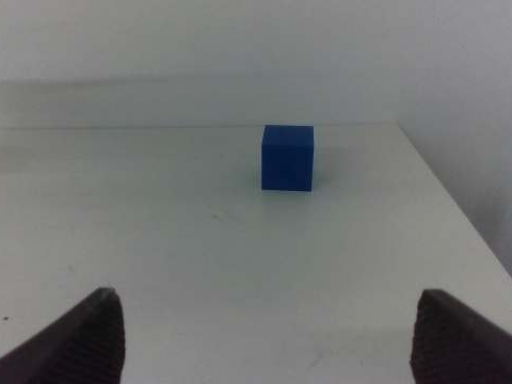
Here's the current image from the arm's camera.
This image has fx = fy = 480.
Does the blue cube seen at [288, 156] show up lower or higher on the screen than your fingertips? In the photo, the blue cube seen at [288, 156] appears higher than the fingertips.
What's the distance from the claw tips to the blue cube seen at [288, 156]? It's 0.36 meters.
